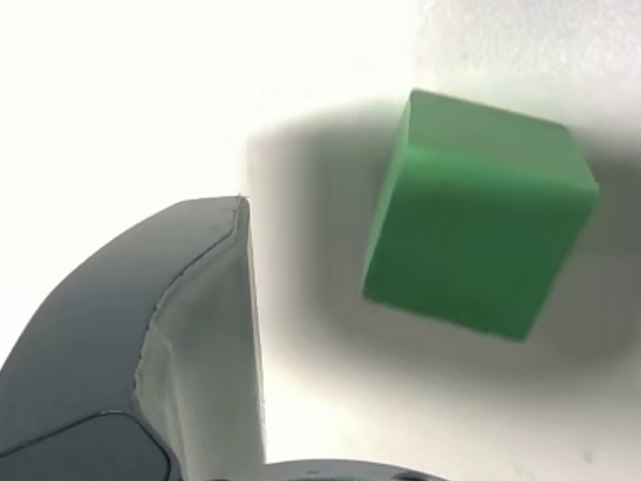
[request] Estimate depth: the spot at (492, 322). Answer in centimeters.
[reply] 15.3 cm
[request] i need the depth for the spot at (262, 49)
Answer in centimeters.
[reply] 17.1 cm
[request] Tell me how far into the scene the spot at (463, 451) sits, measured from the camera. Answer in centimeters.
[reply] 23.1 cm
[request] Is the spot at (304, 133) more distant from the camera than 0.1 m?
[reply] Yes
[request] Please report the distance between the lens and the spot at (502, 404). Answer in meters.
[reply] 0.219 m
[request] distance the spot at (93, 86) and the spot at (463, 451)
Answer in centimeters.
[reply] 17.1 cm
